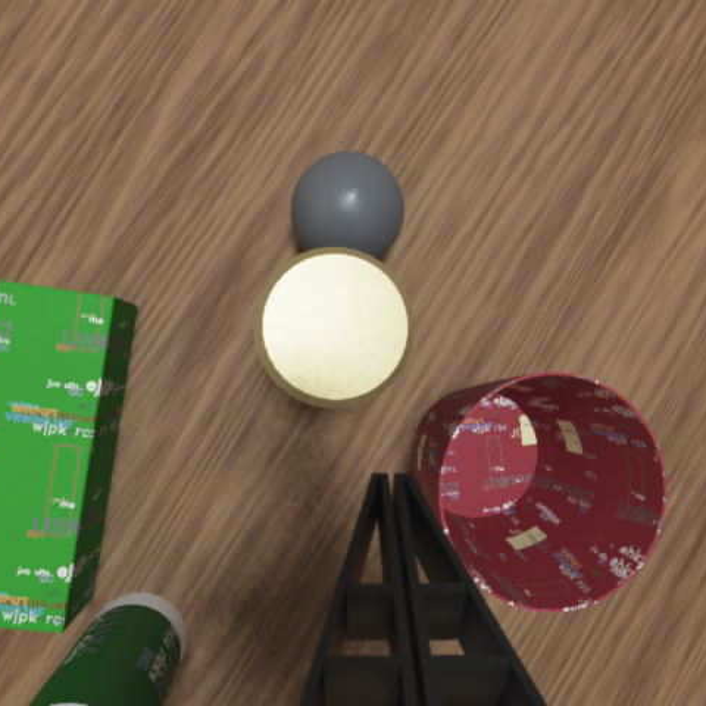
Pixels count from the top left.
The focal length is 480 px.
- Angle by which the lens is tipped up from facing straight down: 8 degrees
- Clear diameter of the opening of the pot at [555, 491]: 10.8 centimetres
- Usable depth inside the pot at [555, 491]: 9.5 centimetres
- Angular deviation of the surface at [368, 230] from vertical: 53 degrees
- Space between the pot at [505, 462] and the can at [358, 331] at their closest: 4.0 centimetres
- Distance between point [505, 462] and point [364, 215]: 18.8 centimetres
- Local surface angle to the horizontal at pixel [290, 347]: 0 degrees
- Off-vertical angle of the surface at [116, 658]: 0 degrees
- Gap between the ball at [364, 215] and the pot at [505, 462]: 9.1 centimetres
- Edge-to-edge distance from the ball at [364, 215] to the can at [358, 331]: 1.0 centimetres
